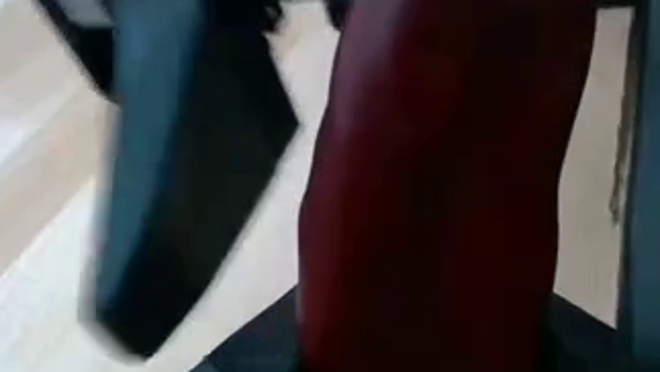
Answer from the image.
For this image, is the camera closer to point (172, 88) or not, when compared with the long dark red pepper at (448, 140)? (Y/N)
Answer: N
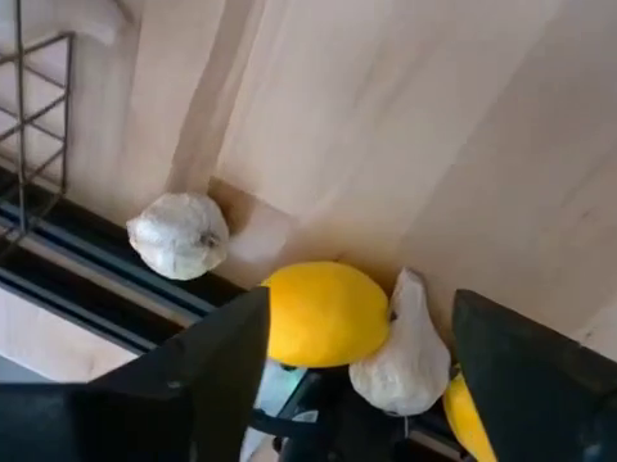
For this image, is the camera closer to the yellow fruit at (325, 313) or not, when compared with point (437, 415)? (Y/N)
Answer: Y
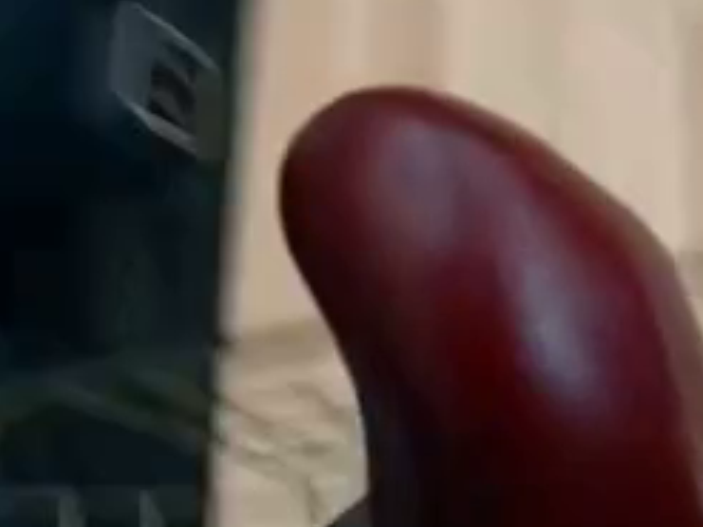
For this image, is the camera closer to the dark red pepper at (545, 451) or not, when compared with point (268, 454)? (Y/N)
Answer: Y
